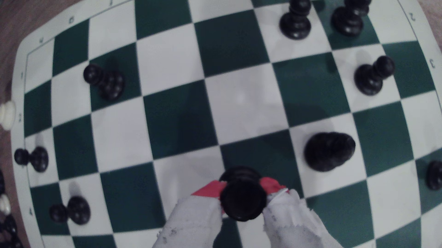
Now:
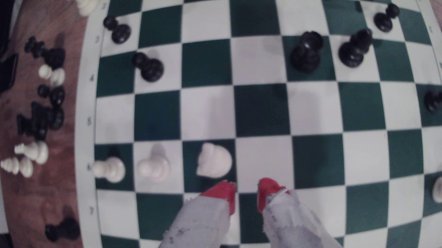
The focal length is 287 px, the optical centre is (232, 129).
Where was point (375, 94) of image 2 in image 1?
[360, 199]
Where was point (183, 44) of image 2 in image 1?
[100, 175]
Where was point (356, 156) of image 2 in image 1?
out of view
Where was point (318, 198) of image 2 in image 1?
out of view
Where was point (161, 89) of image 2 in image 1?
[93, 232]
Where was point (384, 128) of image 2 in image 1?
[371, 237]
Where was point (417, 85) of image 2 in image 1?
[417, 161]
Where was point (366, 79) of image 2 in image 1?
[346, 182]
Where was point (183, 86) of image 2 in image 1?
[113, 229]
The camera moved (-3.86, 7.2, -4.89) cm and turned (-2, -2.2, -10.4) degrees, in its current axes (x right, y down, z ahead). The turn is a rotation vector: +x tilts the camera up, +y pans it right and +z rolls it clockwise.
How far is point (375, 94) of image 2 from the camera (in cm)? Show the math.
In image 1: (360, 199)
Lens distortion: too large to triangulate
Depth by eye ≈ 18.4 cm
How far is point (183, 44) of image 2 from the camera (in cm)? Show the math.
In image 1: (100, 175)
Lens distortion: too large to triangulate
Depth by eye ≈ 20.2 cm
